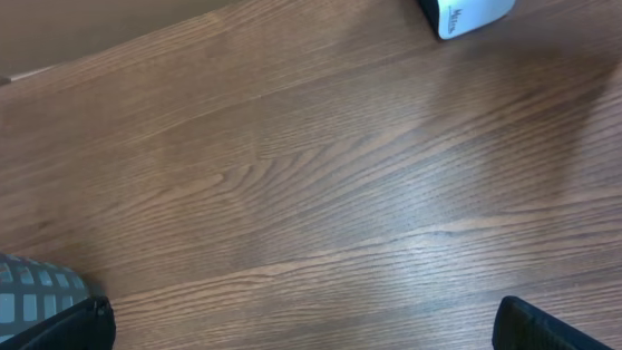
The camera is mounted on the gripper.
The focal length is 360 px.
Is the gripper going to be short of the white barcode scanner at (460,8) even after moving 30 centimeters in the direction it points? yep
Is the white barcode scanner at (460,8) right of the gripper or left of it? right
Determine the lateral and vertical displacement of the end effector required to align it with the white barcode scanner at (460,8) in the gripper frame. 17.6 centimeters right, 7.6 centimeters up
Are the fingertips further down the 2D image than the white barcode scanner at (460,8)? yep
